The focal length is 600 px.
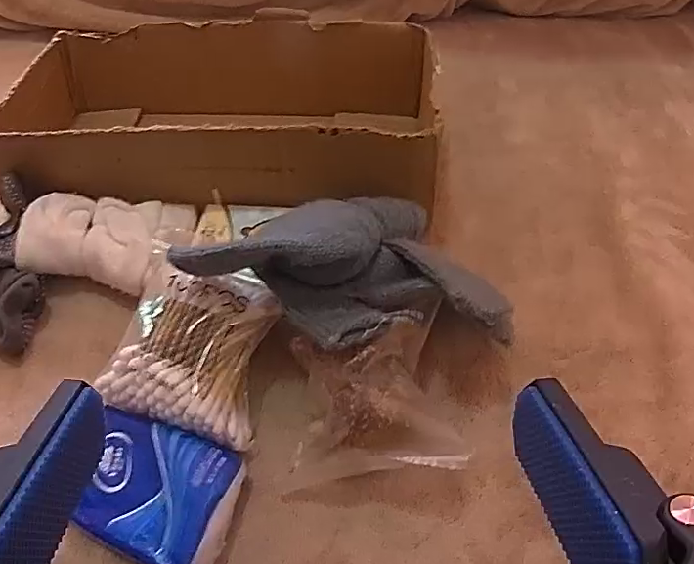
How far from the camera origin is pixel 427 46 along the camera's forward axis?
34.1cm

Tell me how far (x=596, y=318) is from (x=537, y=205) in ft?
0.27

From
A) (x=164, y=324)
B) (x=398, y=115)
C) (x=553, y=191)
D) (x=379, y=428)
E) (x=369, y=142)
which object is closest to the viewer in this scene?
(x=379, y=428)

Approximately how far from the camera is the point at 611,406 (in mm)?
243

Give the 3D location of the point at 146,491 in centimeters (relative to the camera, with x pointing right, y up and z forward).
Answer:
(-7.9, -8.6, 22.4)

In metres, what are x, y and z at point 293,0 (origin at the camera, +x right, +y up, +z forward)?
(-0.045, 0.246, 0.487)

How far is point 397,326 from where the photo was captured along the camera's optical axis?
0.23 meters

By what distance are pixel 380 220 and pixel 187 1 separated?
35.9cm

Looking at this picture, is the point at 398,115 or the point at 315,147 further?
the point at 398,115

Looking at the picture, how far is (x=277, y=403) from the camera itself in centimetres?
26.0

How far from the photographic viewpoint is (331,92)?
37.9cm

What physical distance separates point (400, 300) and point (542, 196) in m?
0.14

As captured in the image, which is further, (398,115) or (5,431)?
(398,115)

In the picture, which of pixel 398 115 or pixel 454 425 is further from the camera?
pixel 398 115

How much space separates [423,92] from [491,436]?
0.640ft

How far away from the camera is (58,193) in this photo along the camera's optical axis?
29.8cm

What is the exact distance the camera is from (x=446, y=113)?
39.6 cm

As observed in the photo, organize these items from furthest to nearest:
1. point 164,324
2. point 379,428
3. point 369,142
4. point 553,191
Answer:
1. point 553,191
2. point 369,142
3. point 164,324
4. point 379,428

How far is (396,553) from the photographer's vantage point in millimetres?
220

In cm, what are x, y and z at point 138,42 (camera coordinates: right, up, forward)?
(-13.9, 15.8, 36.2)

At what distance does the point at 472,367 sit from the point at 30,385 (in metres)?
0.21

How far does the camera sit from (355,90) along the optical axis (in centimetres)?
37.8
